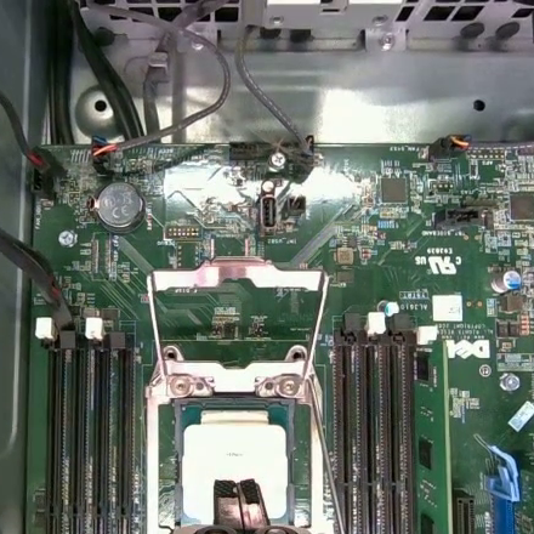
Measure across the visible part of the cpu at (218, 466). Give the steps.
Physical size ≈ 4.4 cm
Opposite edges: (181, 468), (288, 465)
Apparent size = √((288 - 181)² + (468 - 465)²) = 107 px
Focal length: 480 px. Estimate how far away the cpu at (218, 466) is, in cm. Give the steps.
Depth = focal length · physical size / apparent size = 480 · 4.4 / 107 = 19.7 cm
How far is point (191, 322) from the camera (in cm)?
21.2
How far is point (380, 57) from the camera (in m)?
0.235
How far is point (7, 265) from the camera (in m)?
0.197
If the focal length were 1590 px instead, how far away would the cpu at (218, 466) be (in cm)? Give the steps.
Depth = focal length · physical size / apparent size = 1590 · 4.4 / 107 = 65.4 cm
